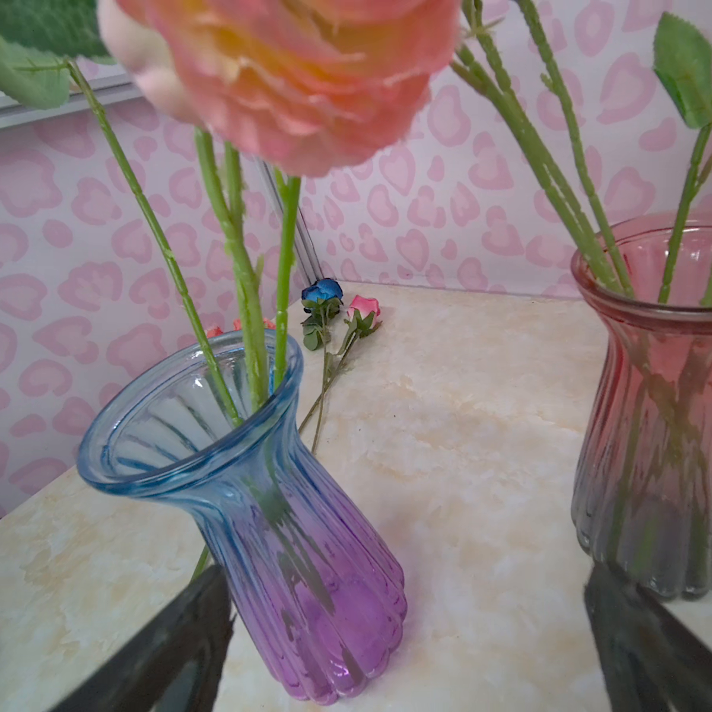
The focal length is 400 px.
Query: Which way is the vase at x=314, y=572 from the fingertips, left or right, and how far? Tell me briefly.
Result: 2.0in left, roughly.
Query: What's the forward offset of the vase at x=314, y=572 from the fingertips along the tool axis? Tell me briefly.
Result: The vase at x=314, y=572: 3.2in.
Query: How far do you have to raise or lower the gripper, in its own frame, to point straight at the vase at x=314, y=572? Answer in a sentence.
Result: Move 4.2in down.
